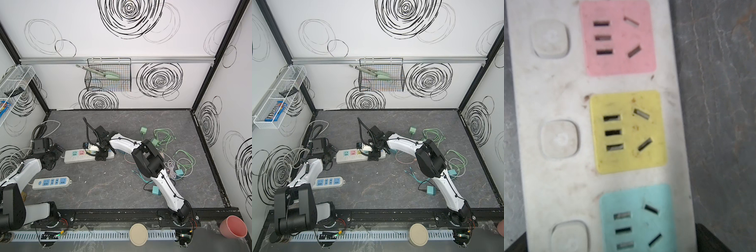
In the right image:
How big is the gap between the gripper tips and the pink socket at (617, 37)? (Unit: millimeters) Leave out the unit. 97
